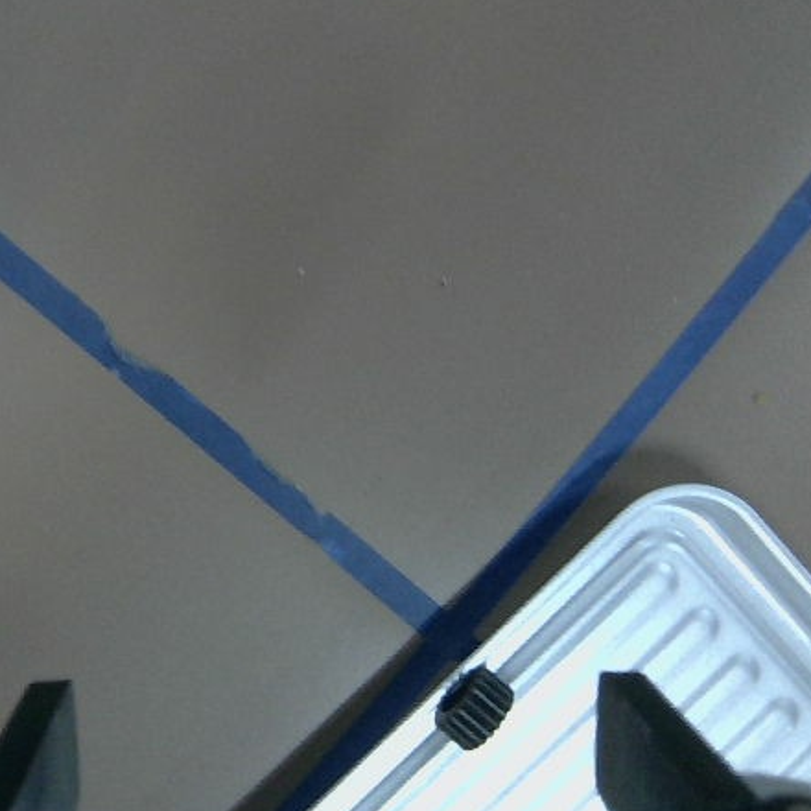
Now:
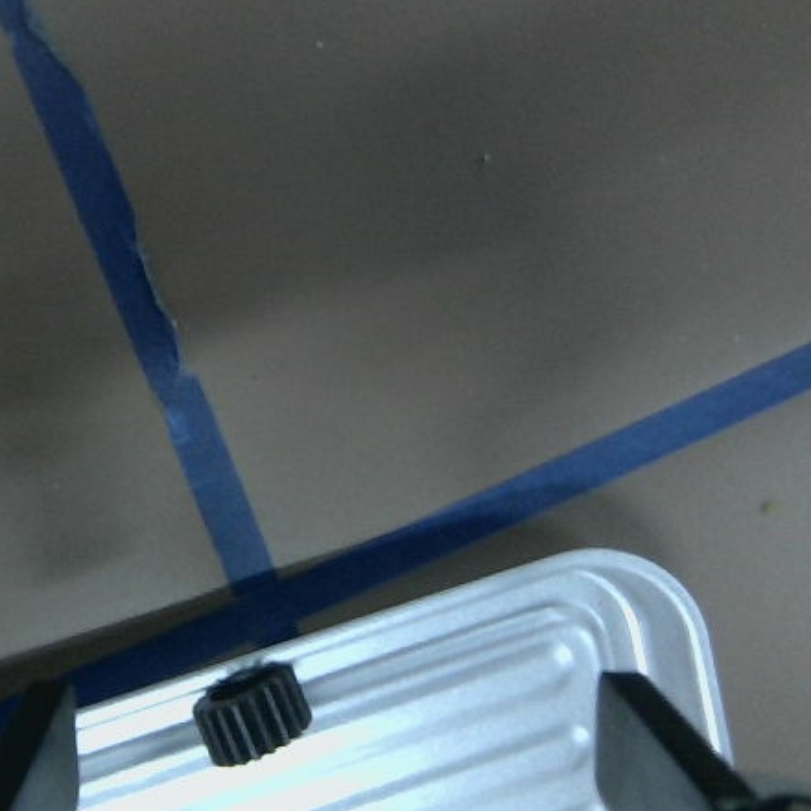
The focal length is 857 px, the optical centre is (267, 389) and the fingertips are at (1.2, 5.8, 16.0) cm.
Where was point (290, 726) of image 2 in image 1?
[501, 705]
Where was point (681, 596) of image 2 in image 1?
[722, 495]
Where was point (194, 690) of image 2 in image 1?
[429, 710]
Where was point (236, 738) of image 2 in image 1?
[471, 728]
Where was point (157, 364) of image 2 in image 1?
[301, 518]
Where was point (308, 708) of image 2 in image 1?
[508, 687]
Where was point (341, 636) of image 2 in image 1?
[508, 630]
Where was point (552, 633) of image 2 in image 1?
[649, 556]
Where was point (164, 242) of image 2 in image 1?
[272, 444]
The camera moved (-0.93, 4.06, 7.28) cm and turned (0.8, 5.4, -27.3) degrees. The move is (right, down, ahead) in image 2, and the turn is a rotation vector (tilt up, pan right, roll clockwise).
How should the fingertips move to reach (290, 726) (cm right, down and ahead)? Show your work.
Match in image 1: (501, 705)
Lens distortion: small
Corrected for the turn = (501, 705) rotated by (-0.8, -5.4, 27.3) degrees = (249, 767)
Parallax in x = 249 - 290 = -41 px
Pixels from centre = 249 - 267 = -18 px
Depth = (focal length · move right - pixels from centre · move ahead) / parallax = (857 · (-0.93) - (-18) · 7.28) / (-41) = (-797.01 - (-131.04)) / (-41) = -665.97 / (-41) = 16.2 cm
Right of the camera = (x - centre x) · depth / focal length = (290 - 267) · 16.2 / 857 = 0.4 cm
Down from the camera = (y - centre y) · depth / focal length = (726 - 389) · 16.2 / 857 = 6.4 cm
Offset = (right, down, depth) - fingertips = (0.4, 6.4, 16.2) - (1.2, 5.8, 16.0) = (-0.8, 0.6, 0.2) cm
Is that point where the fingertips would close? yes
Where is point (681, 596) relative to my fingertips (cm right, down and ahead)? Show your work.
Match in image 1: (722, 495)
Lens distortion: small
Corrected for the turn = (722, 495) rotated by (-0.8, -5.4, 27.3) degrees = (531, 674)
Parallax in x = 531 - 681 = -150 px
Pixels from centre = 531 - 267 = 264 px
Depth = (focal length · move right - pixels from centre · move ahead) / parallax = (857 · (-0.93) - 264 · 7.28) / (-150) = (-797.01 - 1921.92) / (-150) = -2718.93 / (-150) = 18.1 cm
Right of the camera = (x - centre x) · depth / focal length = (681 - 267) · 18.1 / 857 = 8.7 cm
Down from the camera = (y - centre y) · depth / focal length = (596 - 389) · 18.1 / 857 = 4.4 cm
Offset = (right, down, depth) - fingertips = (8.7, 4.4, 18.1) - (1.2, 5.8, 16.0) = (7.5, -1.4, 2.1) cm
Is that point where the fingertips would close? no
